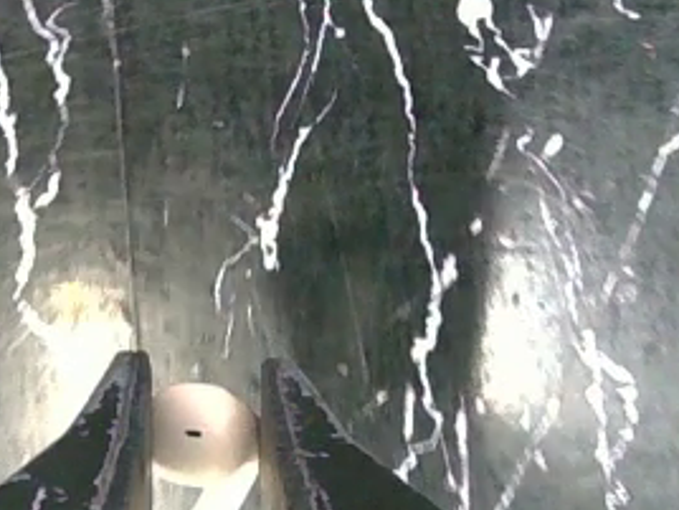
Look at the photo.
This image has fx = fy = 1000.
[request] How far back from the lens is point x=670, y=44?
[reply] Around 182 millimetres
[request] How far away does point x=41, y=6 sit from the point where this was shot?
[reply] Around 188 millimetres
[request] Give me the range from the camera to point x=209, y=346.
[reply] Around 193 millimetres
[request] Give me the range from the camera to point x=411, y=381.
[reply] Around 192 millimetres
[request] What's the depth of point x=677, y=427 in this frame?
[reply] Around 190 millimetres
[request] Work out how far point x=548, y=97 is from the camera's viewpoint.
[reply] Around 185 millimetres
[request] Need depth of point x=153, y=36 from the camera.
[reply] Around 187 millimetres
